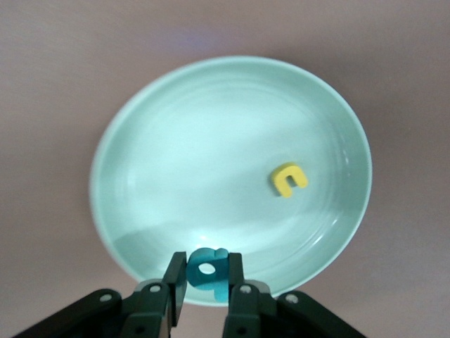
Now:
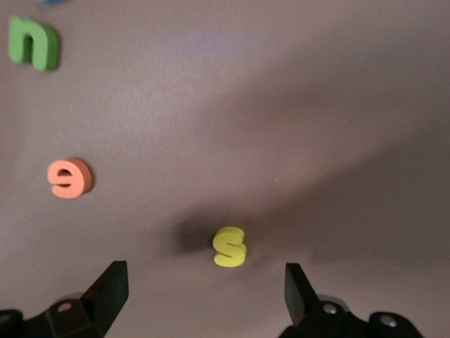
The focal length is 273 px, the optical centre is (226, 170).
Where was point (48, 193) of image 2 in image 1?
out of view
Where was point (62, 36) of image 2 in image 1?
out of view
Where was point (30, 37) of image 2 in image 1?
out of view
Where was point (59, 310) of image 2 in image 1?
on the gripper
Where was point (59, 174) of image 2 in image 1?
out of view
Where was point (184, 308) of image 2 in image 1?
out of view
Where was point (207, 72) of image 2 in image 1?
out of view
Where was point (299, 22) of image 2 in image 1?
out of view
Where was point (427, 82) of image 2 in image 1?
out of view
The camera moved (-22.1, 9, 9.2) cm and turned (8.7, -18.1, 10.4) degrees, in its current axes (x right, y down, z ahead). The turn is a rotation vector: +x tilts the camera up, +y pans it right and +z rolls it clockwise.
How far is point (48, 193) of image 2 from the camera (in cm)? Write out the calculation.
Match in image 1: out of view, so can't triangulate
Depth by eye: about 18.5 cm
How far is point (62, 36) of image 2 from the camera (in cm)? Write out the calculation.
Match in image 1: out of view, so can't triangulate
Depth by eye: about 15.6 cm
